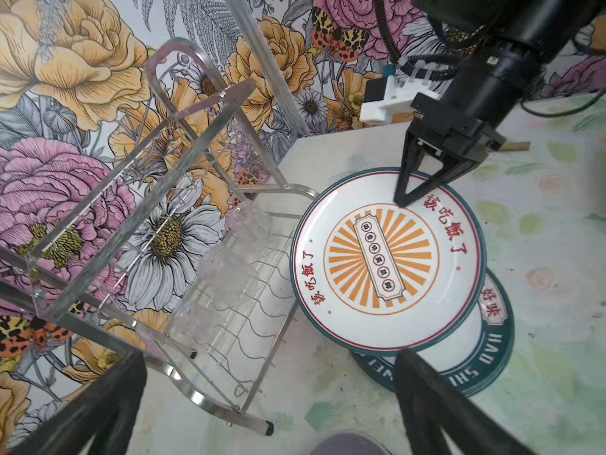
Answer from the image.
Tell me the distance from the viewpoint to the point at (244, 226). Answer in millimetres. Answer: 479
How far from the camera would you say the point at (8, 90) is? Answer in millimetres. Answer: 383
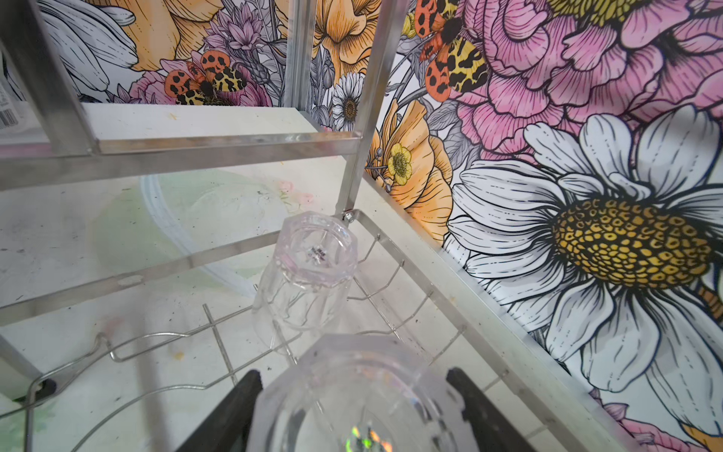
Tell me the distance from the viewpoint to the point at (576, 406). Answer in millimetres. Answer: 266
How far from the camera would you say the point at (113, 356) is? Answer in millimetres. Answer: 187
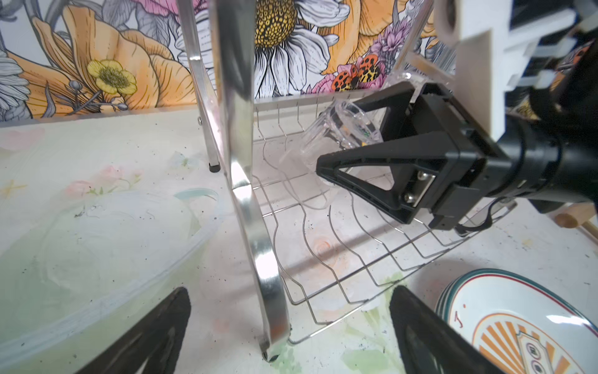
Tell me the distance from the viewpoint to the point at (439, 303). Answer in millimetres. Answer: 220
How far from the camera would you say the point at (371, 137) is? Answer in millimetres. Answer: 161
